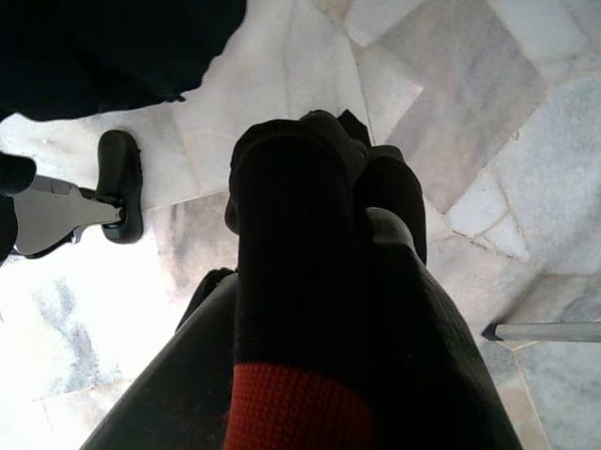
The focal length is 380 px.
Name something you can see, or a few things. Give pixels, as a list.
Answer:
- black sock [300, 310]

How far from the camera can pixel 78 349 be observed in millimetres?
726

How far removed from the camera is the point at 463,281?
2.172 ft

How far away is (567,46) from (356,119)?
0.336m

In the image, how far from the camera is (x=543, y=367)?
682 millimetres

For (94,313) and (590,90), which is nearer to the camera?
(590,90)

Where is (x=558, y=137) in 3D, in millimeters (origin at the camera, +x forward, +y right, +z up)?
(609, 416, 131)

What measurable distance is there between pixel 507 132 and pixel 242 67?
436 mm

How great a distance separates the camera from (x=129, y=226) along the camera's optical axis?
62.6 cm

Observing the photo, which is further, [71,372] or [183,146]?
[71,372]

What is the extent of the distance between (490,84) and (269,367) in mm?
657

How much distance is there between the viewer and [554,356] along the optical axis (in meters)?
0.676

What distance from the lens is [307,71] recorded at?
60.1 centimetres

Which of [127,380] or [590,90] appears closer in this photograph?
[590,90]

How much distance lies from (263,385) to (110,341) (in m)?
0.763

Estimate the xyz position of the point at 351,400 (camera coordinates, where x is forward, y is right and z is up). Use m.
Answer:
(0.064, 0.009, -0.031)

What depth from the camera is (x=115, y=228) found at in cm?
61.3

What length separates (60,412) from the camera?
2.542 ft
